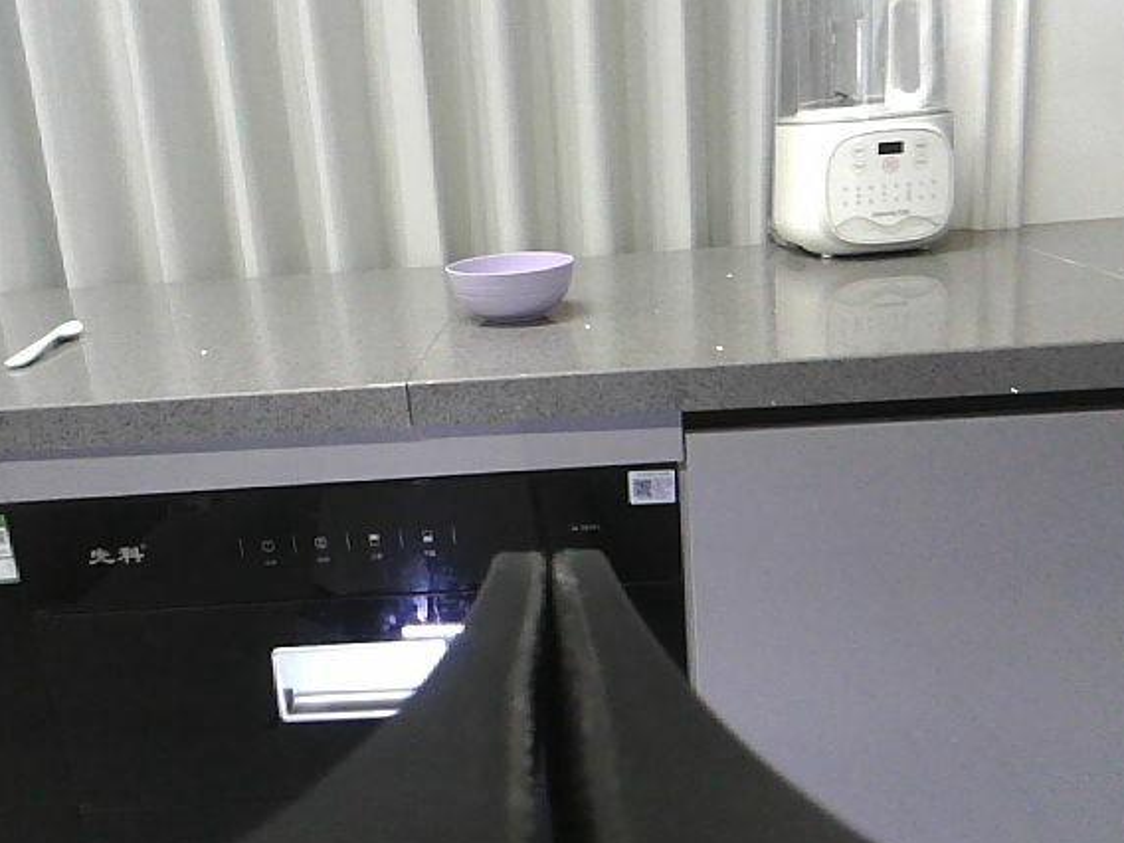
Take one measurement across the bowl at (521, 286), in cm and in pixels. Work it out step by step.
Actual size ~ 11.4 cm
Edges: (452, 286), (566, 286)
Apparent size = 566 - 452 = 114 px
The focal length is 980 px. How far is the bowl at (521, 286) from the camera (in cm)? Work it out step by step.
Depth = focal length * actual size / apparent size = 980 * 11.4 / 114 = 98.0 cm
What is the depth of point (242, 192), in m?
1.41
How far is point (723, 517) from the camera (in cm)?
83.4
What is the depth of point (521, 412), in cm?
80.4
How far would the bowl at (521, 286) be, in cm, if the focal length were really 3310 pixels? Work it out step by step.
Depth = focal length * actual size / apparent size = 3310 * 11.4 / 114 = 331.0 cm
